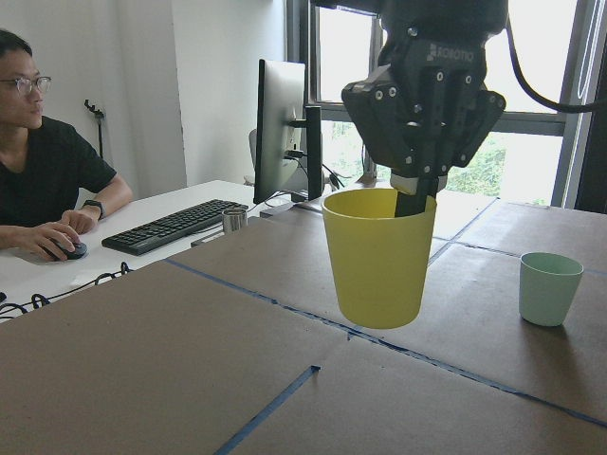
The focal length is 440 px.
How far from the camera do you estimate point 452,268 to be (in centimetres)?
77.2

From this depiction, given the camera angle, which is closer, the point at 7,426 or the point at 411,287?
the point at 411,287

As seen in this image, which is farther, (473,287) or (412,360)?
(473,287)

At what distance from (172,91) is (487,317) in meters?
2.007

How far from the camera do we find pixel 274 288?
2.306 feet

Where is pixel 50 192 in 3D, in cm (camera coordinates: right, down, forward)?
(-77.1, -11.3, 134.1)

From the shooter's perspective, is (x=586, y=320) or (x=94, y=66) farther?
(x=94, y=66)

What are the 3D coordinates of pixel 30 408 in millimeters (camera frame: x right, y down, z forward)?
(-281, 183, 451)

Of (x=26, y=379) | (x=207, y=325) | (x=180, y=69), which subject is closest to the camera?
(x=26, y=379)

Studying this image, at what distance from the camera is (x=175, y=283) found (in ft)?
2.351

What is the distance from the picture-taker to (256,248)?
2.814 feet

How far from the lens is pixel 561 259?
61.0 cm

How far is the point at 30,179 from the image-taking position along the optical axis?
129.7 cm

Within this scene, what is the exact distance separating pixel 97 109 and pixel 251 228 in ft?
6.360

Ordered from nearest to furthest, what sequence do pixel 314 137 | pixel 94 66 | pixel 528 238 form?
pixel 528 238, pixel 314 137, pixel 94 66

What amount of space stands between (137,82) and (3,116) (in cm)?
119.0

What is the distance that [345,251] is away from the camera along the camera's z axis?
35.7 centimetres

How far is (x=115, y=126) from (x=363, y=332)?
7.330 ft

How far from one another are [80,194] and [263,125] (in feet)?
2.736

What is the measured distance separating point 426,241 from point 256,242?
1.869 feet

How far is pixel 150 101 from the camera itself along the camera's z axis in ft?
7.512

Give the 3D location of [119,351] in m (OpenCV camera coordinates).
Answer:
(-0.228, 0.150, 0.544)

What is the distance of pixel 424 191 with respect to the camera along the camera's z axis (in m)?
0.341
